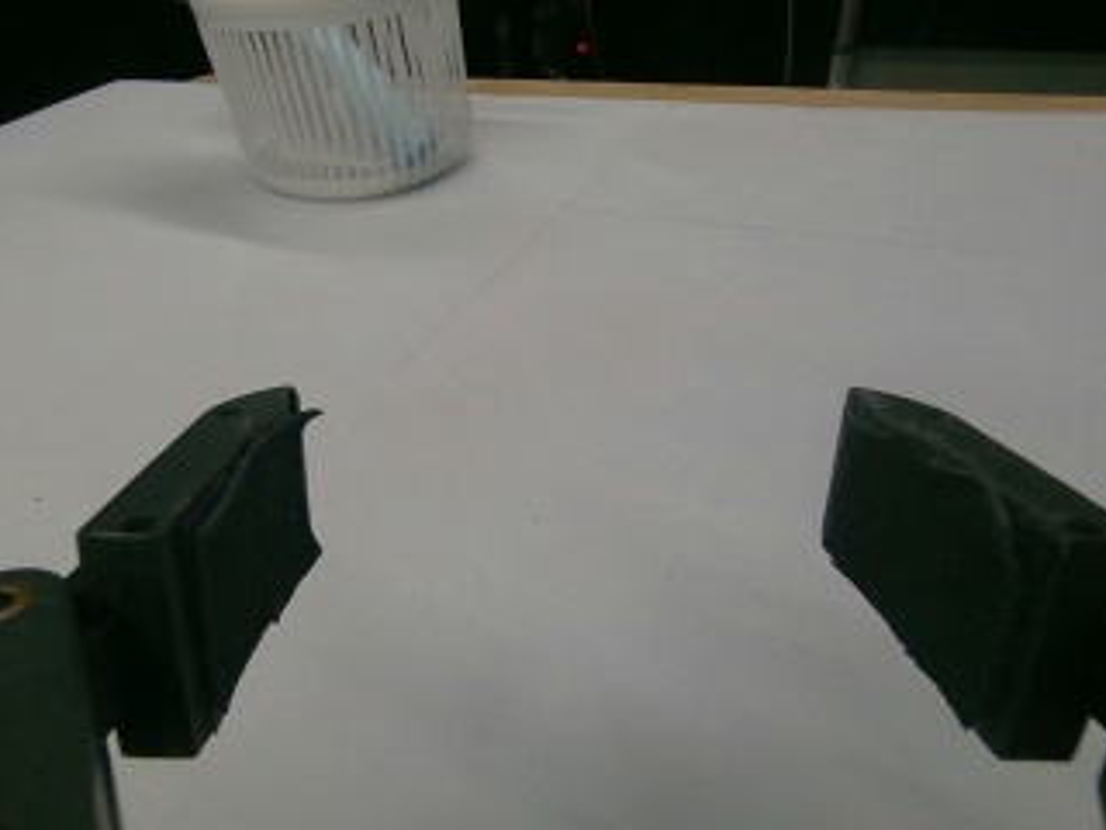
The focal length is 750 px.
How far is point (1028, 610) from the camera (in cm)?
7.0
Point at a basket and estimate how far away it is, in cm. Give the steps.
Location: (340, 95)
Edges: (226, 100), (468, 100)
Span in pixels = 468 − 226 = 242 px
True span ≈ 11.7 cm
Depth = focal length × true span / span in pixels = 750 × 11.7 / 242 = 36.3 cm
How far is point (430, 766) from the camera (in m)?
0.146
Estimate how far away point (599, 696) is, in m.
0.153
